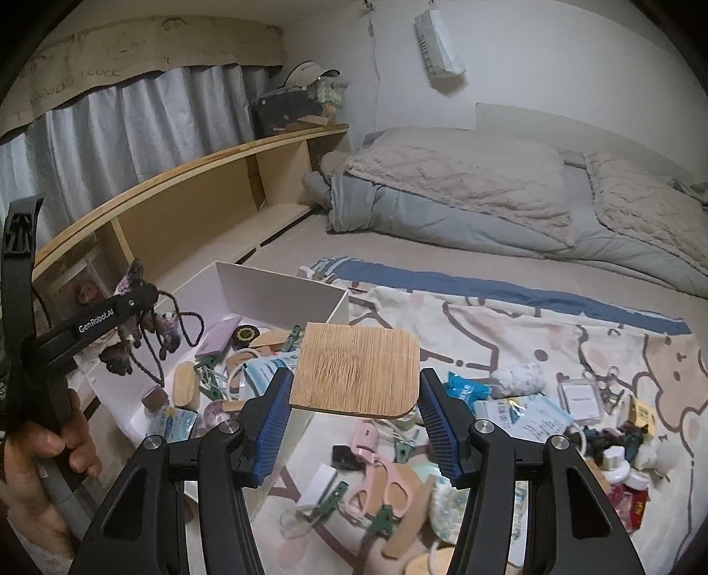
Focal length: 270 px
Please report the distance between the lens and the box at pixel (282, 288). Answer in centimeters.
Roughly 40.2 cm
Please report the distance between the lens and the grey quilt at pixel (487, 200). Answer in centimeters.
Roughly 63.5 cm
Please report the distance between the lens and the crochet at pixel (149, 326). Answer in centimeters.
Roughly 20.4 cm
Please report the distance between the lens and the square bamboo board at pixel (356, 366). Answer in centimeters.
Roughly 11.4 cm
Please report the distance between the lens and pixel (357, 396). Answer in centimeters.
Roughly 10.7 cm
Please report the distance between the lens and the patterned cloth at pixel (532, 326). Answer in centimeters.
Roughly 38.1 cm
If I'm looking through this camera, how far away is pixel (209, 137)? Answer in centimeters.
Roughly 75.6 cm
